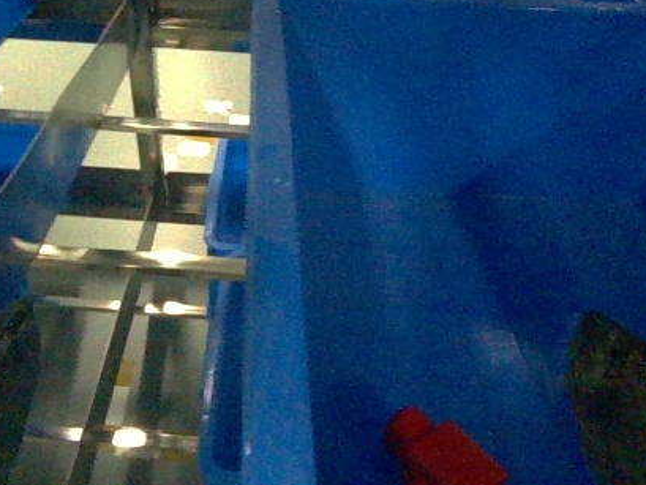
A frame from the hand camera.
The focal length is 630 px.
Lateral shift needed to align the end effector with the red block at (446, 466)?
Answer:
8.8 centimetres to the right
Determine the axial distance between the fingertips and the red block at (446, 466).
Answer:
11.7 centimetres
